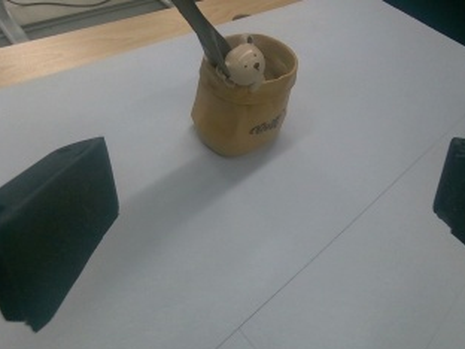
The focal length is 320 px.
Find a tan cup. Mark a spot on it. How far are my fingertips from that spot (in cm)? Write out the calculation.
Where the fingertips would meet: at (269, 165), depth ≈ 10.8 cm
Tan cup: at (237, 115), depth ≈ 25.2 cm
Ahead = object depth − fingertip depth = 25.2 − 10.8 = 14.4 cm
Right of the fingertips ≈ -1.8 cm
Down from the fingertips ≈ -4.5 cm
Total distance = √(ahead² + right² + down²) = √(14.4² + (-1.8)² + (-4.5)²) = 15.2 cm
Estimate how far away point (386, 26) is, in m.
0.507
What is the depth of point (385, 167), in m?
0.316
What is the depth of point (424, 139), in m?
0.352
